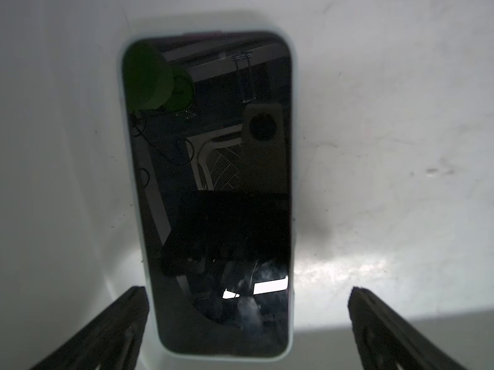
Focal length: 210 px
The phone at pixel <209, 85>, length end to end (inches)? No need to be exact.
6 in
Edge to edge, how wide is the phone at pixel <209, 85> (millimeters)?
77 mm
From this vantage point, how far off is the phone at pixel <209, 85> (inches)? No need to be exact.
4 in
